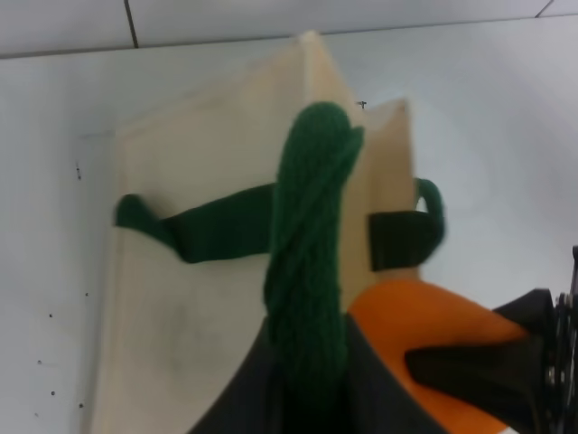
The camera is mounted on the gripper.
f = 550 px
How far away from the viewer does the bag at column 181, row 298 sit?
42.7cm
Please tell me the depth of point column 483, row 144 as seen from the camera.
52.1cm
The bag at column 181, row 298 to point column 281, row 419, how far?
35.7cm
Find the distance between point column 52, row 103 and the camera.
46.2cm
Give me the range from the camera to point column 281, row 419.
8.2cm
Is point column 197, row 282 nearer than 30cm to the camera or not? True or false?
false
